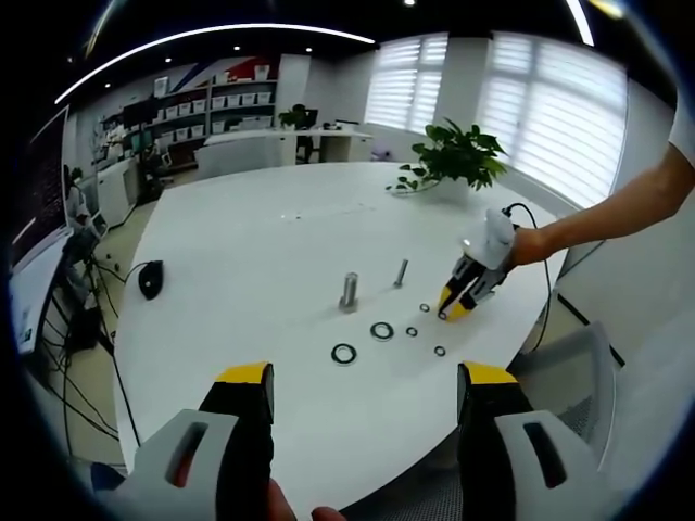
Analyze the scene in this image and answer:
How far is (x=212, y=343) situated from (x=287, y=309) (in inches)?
5.35

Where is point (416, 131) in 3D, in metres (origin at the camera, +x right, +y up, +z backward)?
(0.817, 1.944, -2.862)

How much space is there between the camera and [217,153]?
32.75 inches

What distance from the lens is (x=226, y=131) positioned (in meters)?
3.22

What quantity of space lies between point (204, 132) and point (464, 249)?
4651 millimetres

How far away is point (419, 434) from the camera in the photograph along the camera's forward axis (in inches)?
8.72

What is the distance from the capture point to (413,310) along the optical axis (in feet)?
1.29

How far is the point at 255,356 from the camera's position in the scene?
0.916ft

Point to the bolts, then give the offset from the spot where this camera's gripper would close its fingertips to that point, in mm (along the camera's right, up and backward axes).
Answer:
(350, 290), offset (-18, 22, -233)

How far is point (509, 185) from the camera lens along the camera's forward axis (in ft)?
6.60

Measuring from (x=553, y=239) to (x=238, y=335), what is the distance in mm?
494

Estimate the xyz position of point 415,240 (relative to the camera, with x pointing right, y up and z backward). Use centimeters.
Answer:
(14.7, 6.8, -59.8)

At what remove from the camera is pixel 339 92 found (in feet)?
12.96

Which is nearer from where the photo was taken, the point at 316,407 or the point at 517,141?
the point at 316,407

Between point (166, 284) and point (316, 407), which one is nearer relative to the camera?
point (316, 407)

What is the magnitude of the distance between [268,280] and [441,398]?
0.35 meters

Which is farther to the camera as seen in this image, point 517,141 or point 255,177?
point 517,141

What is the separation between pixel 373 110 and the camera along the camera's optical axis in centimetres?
340.5
